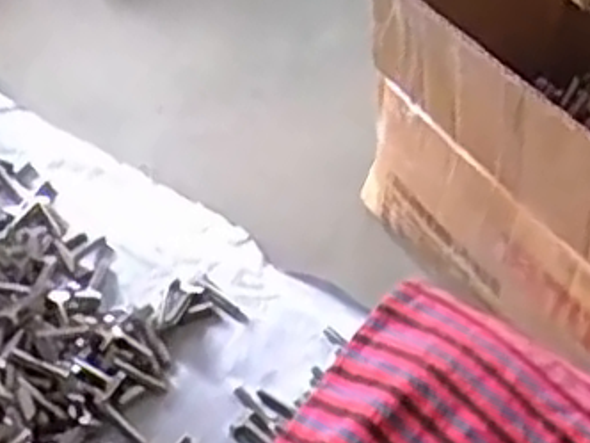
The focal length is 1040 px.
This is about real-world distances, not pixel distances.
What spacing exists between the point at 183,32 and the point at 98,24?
10.2 cm

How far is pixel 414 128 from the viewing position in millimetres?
850

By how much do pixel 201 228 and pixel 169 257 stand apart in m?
0.040

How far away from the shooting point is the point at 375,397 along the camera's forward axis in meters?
0.379

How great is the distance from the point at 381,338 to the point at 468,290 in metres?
0.458

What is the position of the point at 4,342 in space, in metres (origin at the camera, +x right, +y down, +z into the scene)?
(-0.223, 0.093, 0.823)

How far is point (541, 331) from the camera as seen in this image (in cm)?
78.6

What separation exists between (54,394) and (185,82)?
451 mm

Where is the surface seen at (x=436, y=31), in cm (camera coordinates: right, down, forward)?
(10.2, -13.7, 74.1)

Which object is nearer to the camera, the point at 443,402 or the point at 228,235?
the point at 443,402

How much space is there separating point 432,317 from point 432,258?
0.496m

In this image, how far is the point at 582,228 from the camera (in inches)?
27.21

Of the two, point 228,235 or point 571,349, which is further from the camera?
point 228,235

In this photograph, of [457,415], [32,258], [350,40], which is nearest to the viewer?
[457,415]

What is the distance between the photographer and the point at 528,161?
0.716m

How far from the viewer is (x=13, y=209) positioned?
1.001m

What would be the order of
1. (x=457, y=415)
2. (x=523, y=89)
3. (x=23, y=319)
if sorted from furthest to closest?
(x=23, y=319) > (x=523, y=89) > (x=457, y=415)

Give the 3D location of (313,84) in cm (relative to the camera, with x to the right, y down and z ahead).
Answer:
(2.1, -15.4, 117.4)

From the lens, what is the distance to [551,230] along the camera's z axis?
2.382 ft

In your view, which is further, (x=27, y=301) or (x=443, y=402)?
(x=27, y=301)

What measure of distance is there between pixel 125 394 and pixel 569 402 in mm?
530

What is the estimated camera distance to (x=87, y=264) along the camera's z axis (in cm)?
94.5

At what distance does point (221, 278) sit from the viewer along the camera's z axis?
0.937 m
